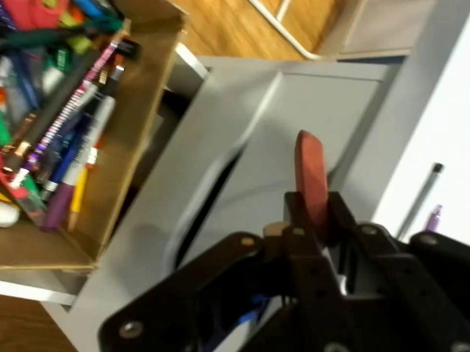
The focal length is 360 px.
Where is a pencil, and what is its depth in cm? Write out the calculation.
Location: (79, 191)
Endpoints: (70, 232), (83, 169)
Span in the image = √((83 − 70)² + (232 − 169)²) = 64 px
Physical span ≈ 5.7 cm
Distance = focal length × physical span / span in the image = 360 × 5.7 / 64 = 32.1 cm
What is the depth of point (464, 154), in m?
0.384
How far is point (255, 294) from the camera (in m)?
0.122
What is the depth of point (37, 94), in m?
0.286
